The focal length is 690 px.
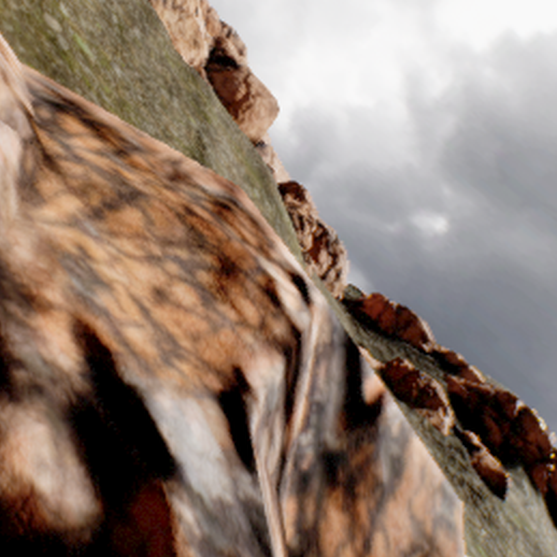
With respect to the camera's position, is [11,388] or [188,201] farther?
[188,201]

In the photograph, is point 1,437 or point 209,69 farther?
point 209,69

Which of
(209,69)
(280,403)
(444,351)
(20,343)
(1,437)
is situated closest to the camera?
(1,437)

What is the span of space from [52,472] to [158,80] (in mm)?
44222

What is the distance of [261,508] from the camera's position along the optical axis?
4.16 meters

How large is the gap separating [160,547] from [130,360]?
1003 millimetres

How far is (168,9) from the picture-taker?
60.7 metres

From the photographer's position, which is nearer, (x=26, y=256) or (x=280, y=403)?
(x=26, y=256)

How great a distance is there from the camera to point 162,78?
150 feet

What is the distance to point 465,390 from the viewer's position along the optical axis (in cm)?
6733

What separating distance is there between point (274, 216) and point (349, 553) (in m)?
47.1

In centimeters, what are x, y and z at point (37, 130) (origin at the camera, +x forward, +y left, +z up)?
(506, 188, 115)

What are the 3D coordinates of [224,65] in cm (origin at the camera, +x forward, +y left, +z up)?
(6687, 551, 2165)

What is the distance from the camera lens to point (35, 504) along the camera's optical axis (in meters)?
2.94

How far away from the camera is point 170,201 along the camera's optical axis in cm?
570

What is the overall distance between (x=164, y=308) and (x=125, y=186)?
1232 millimetres

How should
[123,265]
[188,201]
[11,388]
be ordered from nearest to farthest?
1. [11,388]
2. [123,265]
3. [188,201]

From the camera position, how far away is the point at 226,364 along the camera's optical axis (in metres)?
4.73

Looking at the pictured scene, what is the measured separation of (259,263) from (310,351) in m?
0.93

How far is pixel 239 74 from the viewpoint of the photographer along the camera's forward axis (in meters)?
66.9

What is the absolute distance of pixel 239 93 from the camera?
64605 millimetres

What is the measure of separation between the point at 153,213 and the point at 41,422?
2431 mm

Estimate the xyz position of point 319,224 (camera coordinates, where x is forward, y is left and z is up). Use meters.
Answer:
(68.98, -3.69, 5.72)
